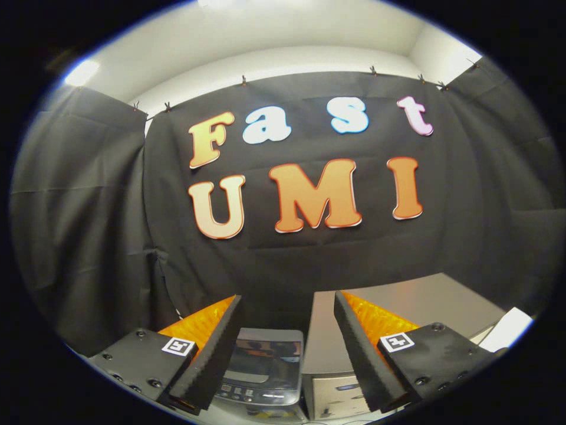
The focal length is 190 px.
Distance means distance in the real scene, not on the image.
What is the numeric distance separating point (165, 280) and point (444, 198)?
5.432 ft

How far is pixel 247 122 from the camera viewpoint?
38.77 inches

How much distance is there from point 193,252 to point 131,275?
16.88 inches

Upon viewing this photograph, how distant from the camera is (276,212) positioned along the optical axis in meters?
0.906

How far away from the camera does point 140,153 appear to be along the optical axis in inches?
39.23

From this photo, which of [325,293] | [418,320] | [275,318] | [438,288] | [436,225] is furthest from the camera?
[275,318]

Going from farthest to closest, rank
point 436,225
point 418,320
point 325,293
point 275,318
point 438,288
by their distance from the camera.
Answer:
point 275,318 → point 436,225 → point 325,293 → point 438,288 → point 418,320

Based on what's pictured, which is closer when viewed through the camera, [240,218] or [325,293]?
[325,293]

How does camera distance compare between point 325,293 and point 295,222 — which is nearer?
point 325,293

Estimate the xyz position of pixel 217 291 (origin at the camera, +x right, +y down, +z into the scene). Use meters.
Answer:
(-0.391, 0.525, 1.001)

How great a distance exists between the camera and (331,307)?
1.310ft

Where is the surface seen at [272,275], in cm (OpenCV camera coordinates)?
(-5.6, 36.4, 92.1)

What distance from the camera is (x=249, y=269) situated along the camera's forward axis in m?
0.949

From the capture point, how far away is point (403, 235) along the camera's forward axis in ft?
2.569

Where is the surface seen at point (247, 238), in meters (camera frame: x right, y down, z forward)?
(-0.179, 0.146, 0.949)

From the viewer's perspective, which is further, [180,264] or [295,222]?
[180,264]

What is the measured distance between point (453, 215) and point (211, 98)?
5.577 feet

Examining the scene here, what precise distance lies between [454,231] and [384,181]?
20.24 inches

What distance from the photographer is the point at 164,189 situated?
3.431ft

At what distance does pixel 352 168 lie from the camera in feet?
2.716

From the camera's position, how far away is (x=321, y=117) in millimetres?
886

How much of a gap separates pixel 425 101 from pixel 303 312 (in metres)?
1.599

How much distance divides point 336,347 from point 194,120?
145.4 centimetres
